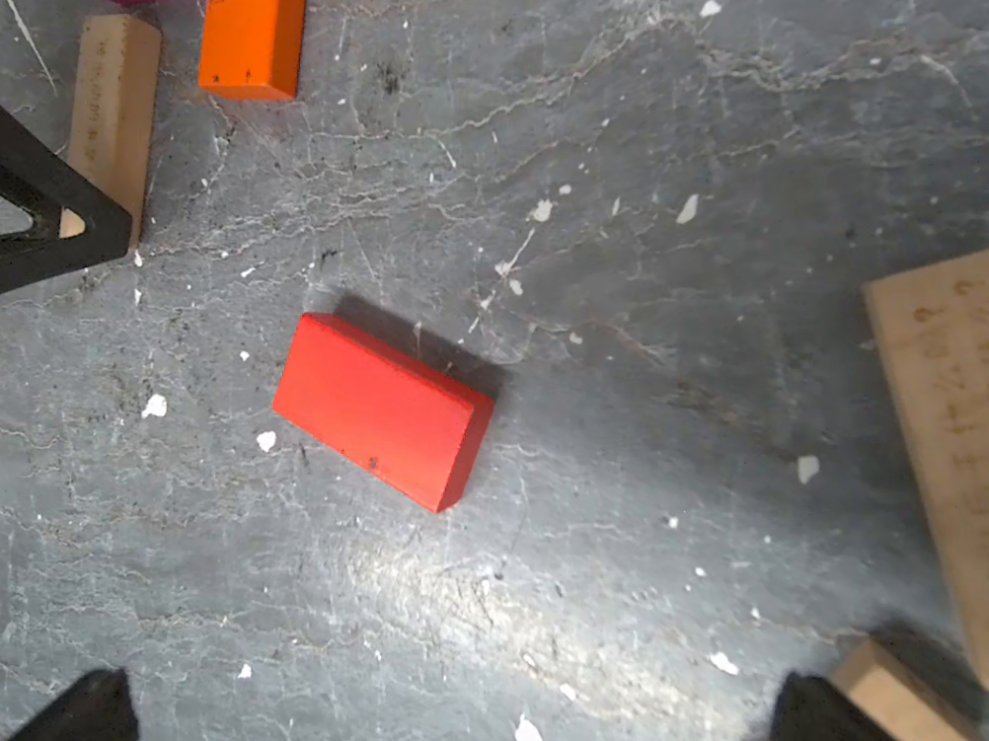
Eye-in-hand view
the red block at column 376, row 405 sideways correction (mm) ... left: 25
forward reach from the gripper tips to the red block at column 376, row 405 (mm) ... 91
